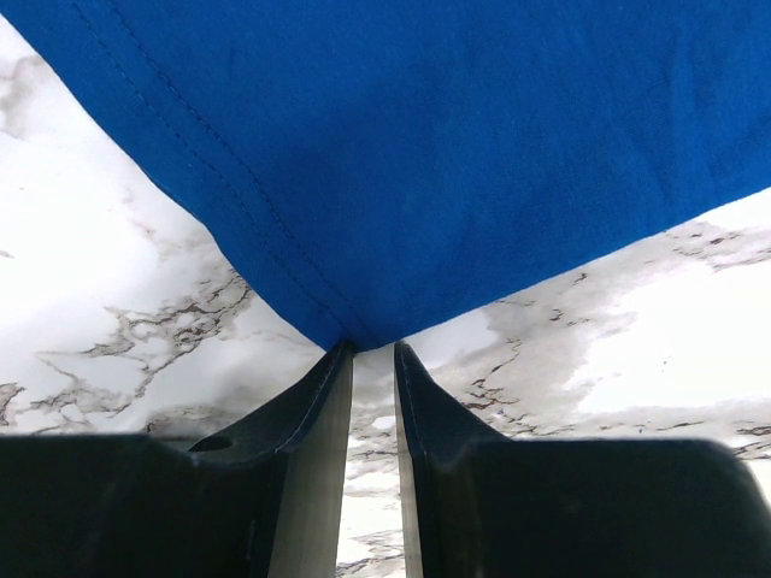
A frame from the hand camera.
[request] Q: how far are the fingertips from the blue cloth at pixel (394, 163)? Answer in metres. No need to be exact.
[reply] approximately 0.06 metres
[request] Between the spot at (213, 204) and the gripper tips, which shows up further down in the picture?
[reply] the gripper tips
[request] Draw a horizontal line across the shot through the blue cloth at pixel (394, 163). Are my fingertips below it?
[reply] yes
